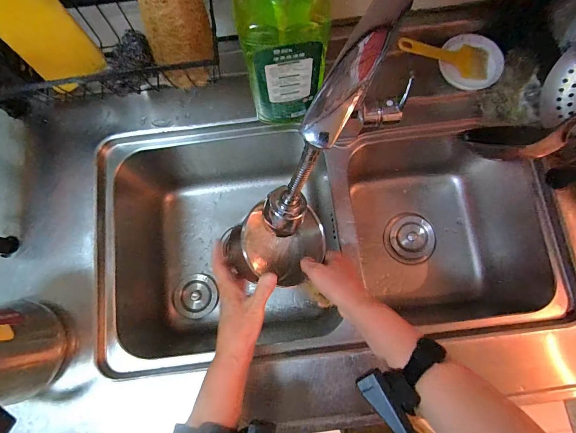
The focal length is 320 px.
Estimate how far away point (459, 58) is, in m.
0.524
